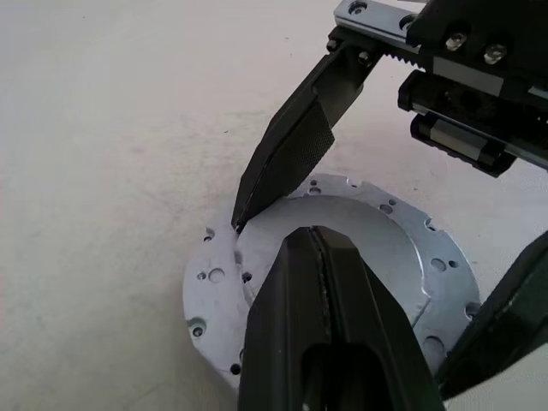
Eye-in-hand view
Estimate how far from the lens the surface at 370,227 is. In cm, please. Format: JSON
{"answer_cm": 11.9}
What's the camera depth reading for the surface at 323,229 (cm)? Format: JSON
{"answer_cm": 9.9}
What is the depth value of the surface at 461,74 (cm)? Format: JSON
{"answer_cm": 8.6}
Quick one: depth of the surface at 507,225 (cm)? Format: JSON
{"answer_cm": 17.5}
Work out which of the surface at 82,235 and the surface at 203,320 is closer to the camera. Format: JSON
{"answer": "surface at 203,320"}
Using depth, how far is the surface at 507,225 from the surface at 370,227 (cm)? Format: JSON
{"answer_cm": 10.5}
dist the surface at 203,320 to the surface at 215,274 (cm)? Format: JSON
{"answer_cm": 1.6}
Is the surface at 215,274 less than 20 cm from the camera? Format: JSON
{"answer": true}
